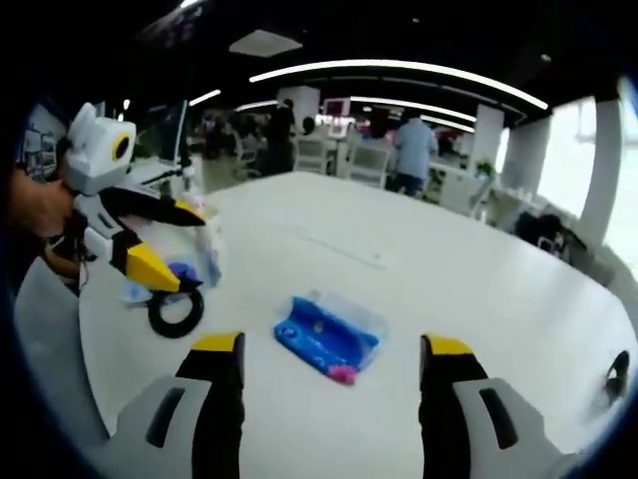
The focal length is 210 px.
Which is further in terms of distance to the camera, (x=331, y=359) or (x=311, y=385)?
(x=331, y=359)

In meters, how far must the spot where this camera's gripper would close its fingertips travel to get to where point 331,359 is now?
0.142

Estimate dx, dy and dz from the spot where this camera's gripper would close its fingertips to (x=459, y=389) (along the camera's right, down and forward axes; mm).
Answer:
(33, -6, -80)

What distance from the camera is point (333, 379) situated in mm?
221

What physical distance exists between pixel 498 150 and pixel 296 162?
190.99 inches

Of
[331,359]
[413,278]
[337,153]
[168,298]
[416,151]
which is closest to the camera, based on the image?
[331,359]

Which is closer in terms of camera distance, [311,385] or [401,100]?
[311,385]

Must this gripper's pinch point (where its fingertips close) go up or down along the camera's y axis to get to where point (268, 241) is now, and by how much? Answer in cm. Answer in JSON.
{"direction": "up", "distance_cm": 5.7}

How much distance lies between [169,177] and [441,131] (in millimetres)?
5772

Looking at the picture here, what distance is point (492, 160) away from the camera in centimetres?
375.1

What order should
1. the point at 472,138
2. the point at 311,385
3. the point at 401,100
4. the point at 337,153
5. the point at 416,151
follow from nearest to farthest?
1. the point at 311,385
2. the point at 416,151
3. the point at 337,153
4. the point at 472,138
5. the point at 401,100

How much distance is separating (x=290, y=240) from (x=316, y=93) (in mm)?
5898

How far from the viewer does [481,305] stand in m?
0.335

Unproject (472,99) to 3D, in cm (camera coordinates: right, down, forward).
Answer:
(370.5, -370.9, 354.3)

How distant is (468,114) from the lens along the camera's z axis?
380.3cm

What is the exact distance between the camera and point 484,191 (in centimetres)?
144.8

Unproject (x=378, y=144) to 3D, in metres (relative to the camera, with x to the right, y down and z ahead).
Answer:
(0.619, -1.228, 2.381)

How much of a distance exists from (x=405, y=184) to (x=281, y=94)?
14.654 feet

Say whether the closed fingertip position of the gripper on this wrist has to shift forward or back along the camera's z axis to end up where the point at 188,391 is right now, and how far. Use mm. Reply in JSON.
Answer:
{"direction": "back", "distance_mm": 80}

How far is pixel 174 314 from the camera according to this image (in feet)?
0.869

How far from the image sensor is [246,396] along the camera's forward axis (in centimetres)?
18.5

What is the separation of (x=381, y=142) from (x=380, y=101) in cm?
333.9

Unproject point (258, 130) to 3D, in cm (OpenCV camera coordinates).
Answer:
(-140.3, -226.1, 364.9)

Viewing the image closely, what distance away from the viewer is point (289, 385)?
209 mm

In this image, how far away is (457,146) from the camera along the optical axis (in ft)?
14.064

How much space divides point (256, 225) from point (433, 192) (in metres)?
3.224

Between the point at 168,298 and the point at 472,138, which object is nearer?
the point at 168,298
